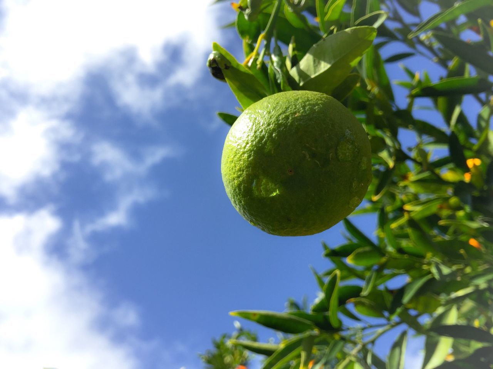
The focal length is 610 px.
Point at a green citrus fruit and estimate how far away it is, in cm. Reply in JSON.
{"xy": [296, 163], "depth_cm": 25.4}
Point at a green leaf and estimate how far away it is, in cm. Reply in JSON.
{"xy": [332, 59], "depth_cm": 28.0}
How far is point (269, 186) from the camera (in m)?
0.258
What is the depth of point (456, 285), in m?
0.366
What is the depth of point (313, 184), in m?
0.255
